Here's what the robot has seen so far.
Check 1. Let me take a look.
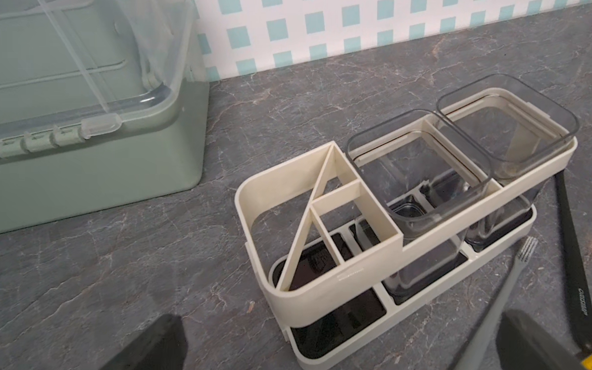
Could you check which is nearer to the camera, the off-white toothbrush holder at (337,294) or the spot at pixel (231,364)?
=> The off-white toothbrush holder at (337,294).
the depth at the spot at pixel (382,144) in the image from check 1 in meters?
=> 0.236 m.
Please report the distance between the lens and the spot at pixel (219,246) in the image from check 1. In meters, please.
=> 0.321 m.
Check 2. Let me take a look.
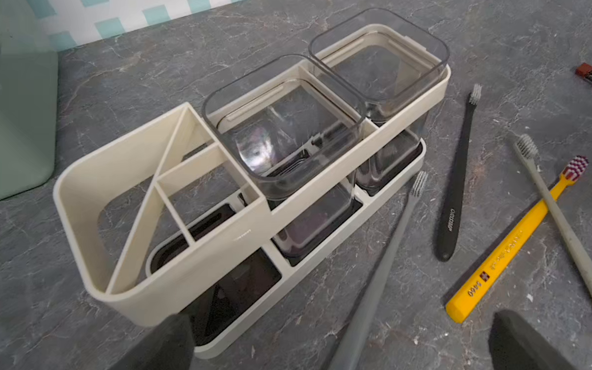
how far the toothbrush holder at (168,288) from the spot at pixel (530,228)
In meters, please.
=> 0.252 m.
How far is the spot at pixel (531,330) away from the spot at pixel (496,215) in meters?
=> 0.206 m.
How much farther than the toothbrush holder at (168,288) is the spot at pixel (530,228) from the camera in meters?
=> 0.096 m.
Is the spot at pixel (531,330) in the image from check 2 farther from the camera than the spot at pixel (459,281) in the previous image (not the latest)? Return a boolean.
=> False
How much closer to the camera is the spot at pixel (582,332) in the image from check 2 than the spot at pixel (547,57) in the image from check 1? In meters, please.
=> 0.217 m.
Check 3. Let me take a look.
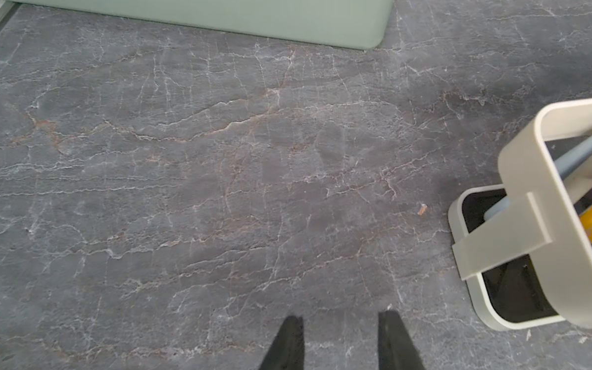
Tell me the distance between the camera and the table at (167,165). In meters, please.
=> 0.261 m.
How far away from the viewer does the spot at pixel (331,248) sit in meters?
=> 0.227 m.
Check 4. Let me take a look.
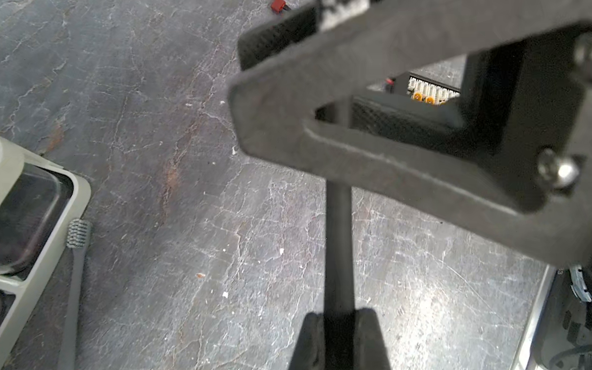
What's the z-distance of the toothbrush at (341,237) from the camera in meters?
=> 0.095 m.
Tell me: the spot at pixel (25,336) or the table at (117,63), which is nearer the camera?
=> The spot at pixel (25,336).
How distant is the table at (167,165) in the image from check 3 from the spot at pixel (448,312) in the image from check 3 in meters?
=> 0.216 m.
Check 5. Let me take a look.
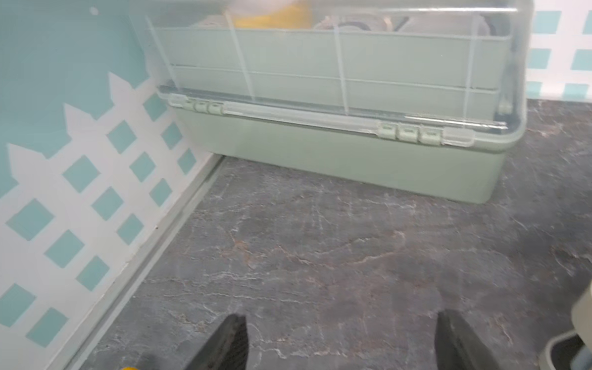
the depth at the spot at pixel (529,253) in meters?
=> 0.301 m.
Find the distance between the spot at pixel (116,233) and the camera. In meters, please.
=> 0.450 m.
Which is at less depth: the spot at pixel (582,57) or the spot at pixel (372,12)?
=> The spot at pixel (372,12).
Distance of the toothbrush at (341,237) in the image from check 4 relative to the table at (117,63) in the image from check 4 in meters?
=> 0.317 m.
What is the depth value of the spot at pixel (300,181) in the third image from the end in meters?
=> 0.246 m.
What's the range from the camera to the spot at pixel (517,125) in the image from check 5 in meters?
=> 0.253 m.
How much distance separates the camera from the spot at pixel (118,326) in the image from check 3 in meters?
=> 0.225 m.
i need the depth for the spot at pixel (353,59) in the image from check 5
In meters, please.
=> 0.269 m.
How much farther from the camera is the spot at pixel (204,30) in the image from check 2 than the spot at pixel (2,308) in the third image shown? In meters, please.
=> 0.192 m.
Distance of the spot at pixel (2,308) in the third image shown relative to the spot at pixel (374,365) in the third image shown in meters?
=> 0.227 m.
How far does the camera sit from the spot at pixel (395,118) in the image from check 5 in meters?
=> 0.285 m.
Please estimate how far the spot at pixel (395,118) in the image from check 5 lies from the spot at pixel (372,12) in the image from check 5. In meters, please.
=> 0.088 m.
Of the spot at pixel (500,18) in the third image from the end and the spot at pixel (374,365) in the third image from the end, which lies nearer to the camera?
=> The spot at pixel (374,365) in the third image from the end.
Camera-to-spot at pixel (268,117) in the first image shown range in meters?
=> 0.430 m.
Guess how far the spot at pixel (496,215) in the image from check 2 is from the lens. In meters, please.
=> 0.257 m.
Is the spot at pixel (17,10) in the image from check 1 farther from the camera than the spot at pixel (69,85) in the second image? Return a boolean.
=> False
